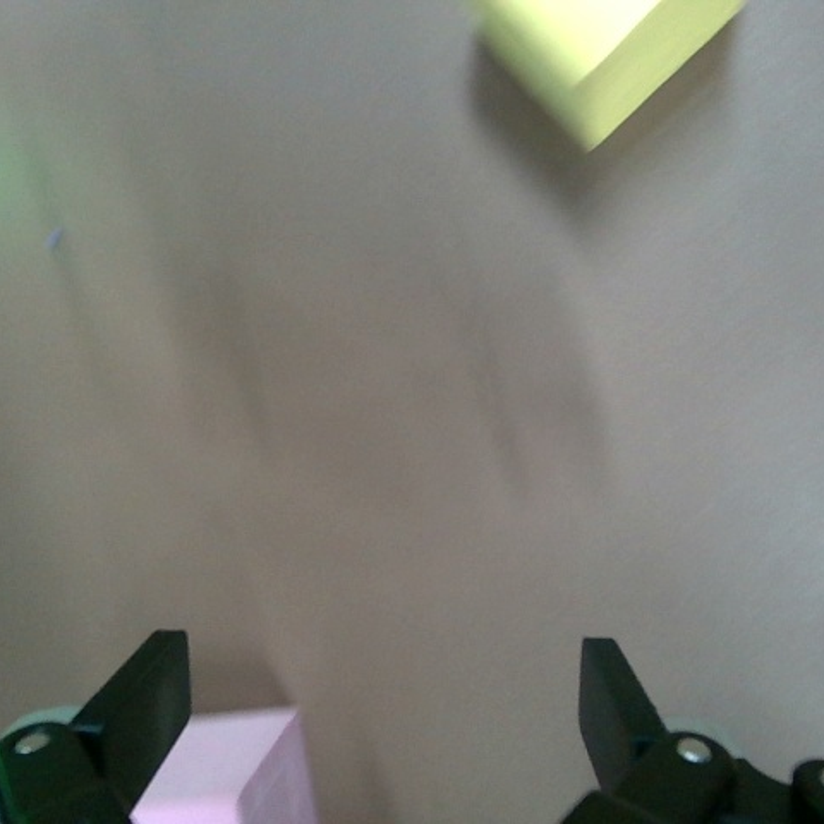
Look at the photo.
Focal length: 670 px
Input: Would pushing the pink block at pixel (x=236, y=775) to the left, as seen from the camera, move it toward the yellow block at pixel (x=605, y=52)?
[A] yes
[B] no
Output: B
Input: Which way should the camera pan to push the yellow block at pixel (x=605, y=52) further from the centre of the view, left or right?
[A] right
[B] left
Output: B
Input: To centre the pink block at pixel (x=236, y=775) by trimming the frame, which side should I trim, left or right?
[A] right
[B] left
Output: A
